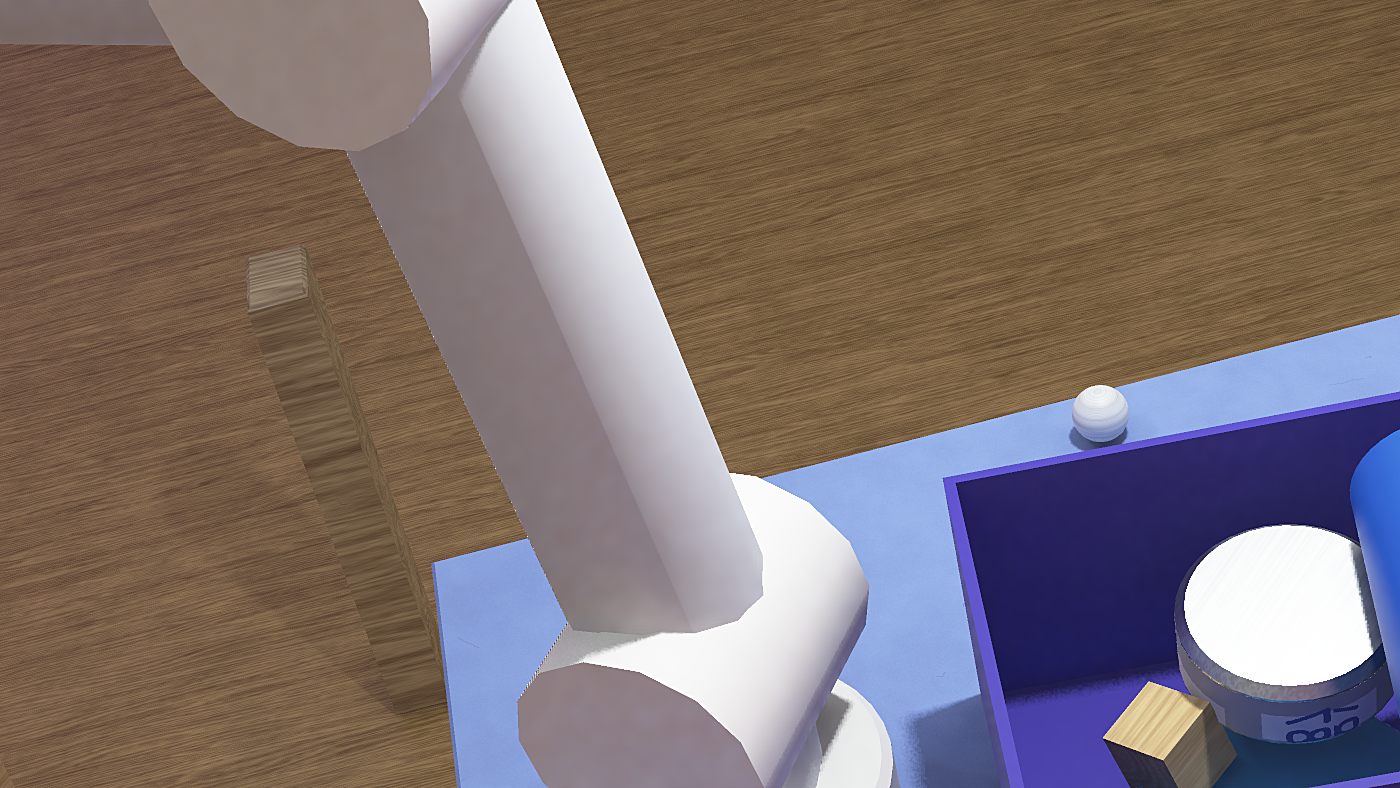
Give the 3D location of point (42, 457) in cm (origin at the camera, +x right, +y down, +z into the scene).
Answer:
(-78.7, 7.6, 301.3)

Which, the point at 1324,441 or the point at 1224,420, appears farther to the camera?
the point at 1224,420

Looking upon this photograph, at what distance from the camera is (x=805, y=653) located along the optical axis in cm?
94.9

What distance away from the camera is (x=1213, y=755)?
956mm

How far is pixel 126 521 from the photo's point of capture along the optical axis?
9.442 ft

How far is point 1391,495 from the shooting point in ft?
2.996

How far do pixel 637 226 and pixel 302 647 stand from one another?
0.784 m

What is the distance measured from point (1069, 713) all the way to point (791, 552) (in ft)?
0.534

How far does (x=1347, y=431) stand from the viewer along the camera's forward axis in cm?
99.1

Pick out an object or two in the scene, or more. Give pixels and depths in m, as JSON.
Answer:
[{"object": "ball", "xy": [1100, 413], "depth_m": 1.169}, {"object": "can", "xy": [1283, 635], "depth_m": 0.940}]

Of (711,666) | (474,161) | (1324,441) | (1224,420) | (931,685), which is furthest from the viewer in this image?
(1224,420)

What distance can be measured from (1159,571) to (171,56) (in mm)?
2990

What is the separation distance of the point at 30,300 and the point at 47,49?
72.7 cm

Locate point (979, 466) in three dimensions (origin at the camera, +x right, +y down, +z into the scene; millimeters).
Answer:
(132, 34, 1189)

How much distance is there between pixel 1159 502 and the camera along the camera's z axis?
1007mm

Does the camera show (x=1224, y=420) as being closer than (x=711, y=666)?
No

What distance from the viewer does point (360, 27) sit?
2.504 feet

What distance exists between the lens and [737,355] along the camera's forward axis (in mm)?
2904
